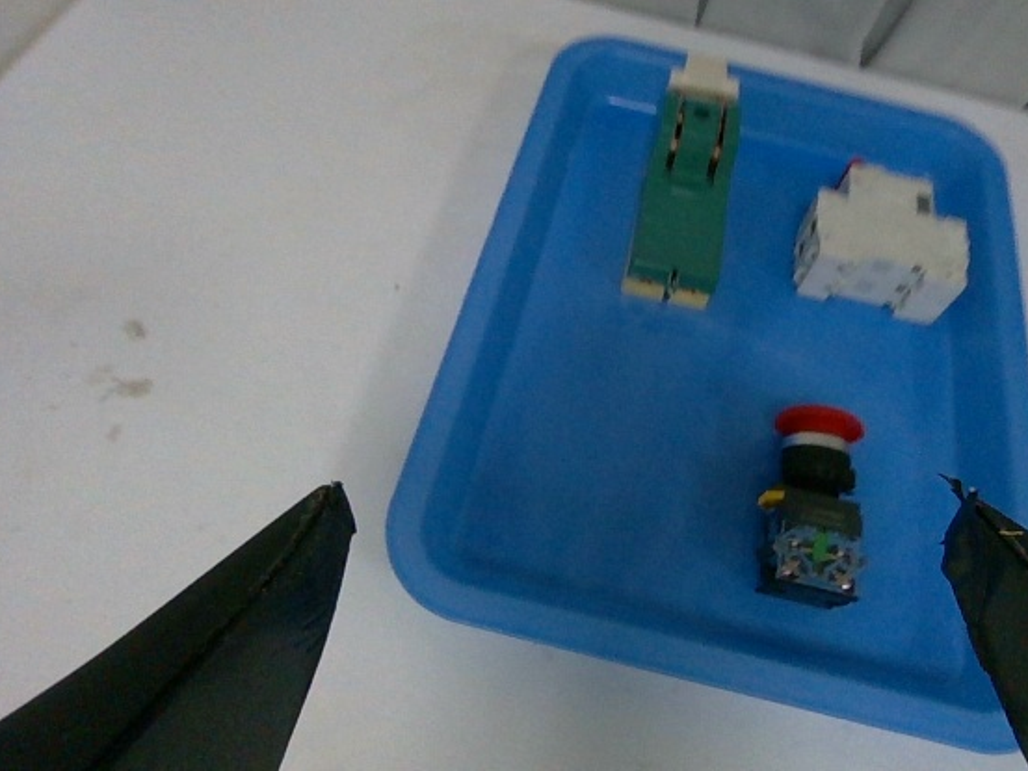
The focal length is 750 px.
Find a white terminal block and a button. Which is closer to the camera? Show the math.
White terminal block: pixel (882, 242), depth ≈ 35.8 cm
Button: pixel (815, 502), depth ≈ 29.0 cm
Compare the depths: 29.0 < 35.8
Answer: button
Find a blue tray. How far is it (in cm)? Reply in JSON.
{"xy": [538, 493], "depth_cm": 31.7}
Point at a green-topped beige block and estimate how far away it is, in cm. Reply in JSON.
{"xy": [688, 184], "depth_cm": 37.2}
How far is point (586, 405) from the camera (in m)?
0.340
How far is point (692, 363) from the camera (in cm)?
35.6
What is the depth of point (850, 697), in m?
0.258
